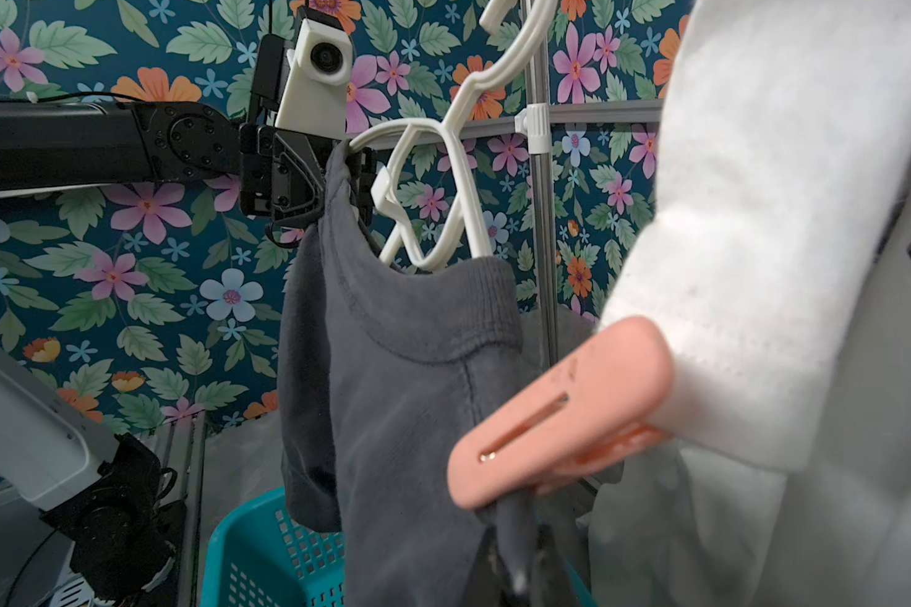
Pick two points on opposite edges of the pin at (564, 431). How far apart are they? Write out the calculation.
Actual span ≈ 2.1 cm
Edges: (539, 377), (585, 475)
Span in the image = √((585 - 539)² + (475 - 377)²) = 108 px
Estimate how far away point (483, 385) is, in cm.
11.2
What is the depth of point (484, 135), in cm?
81.9
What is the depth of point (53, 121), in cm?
30.3
